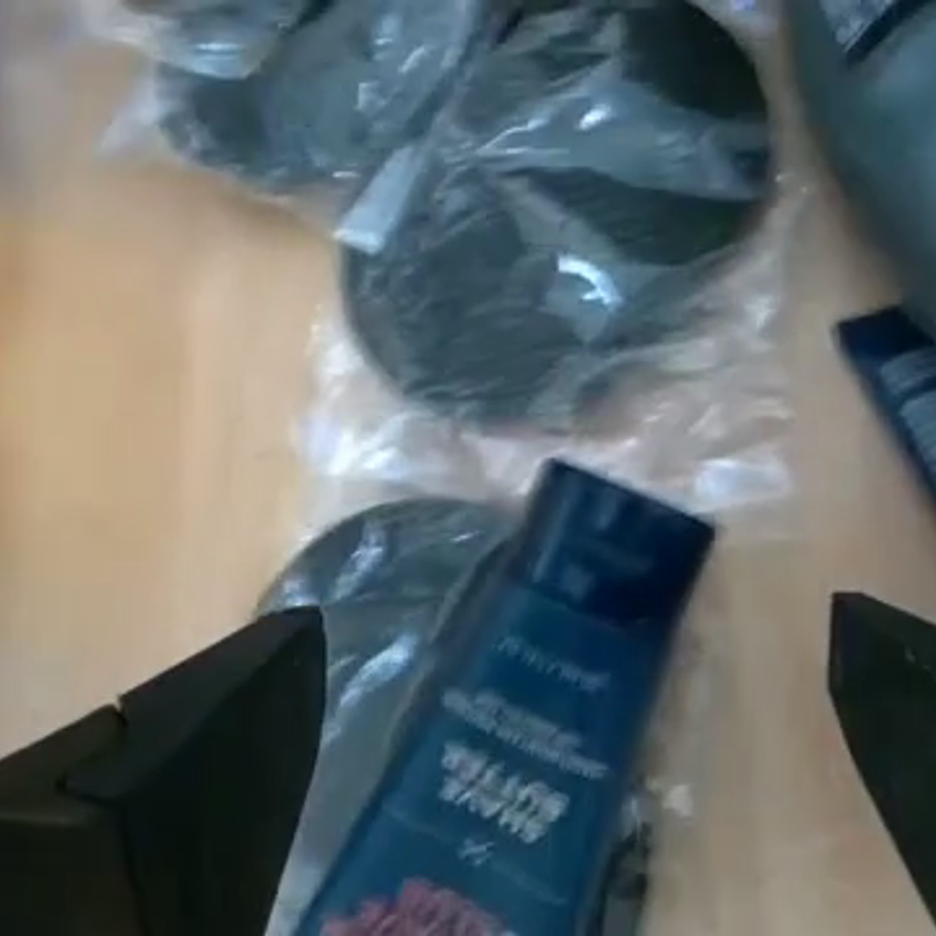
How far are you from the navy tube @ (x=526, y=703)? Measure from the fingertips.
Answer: Something like 1.1 inches.
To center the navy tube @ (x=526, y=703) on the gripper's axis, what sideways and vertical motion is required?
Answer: Shift 0.2 inches to the left and 0.9 inches down.
